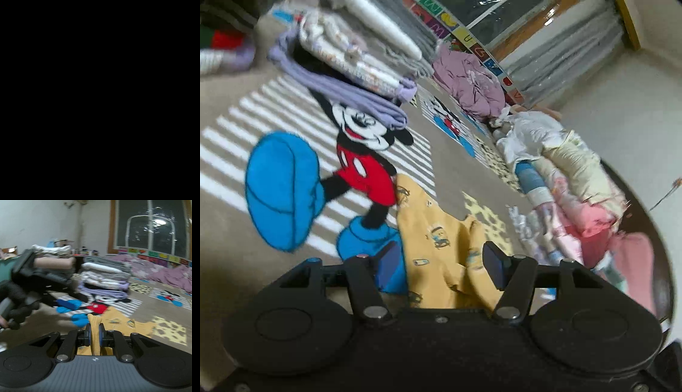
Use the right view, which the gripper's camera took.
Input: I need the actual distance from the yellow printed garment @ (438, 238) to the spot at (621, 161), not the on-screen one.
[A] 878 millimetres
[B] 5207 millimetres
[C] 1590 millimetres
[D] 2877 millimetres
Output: [C] 1590 millimetres
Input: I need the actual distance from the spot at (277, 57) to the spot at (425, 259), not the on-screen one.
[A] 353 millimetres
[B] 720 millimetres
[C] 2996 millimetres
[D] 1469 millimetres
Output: [A] 353 millimetres
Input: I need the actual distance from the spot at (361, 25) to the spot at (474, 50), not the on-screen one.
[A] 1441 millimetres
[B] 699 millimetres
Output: [A] 1441 millimetres
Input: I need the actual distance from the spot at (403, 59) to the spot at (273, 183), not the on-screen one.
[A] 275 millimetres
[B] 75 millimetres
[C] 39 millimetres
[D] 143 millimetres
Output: [A] 275 millimetres
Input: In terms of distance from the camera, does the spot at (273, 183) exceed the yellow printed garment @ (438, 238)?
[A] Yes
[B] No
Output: [B] No
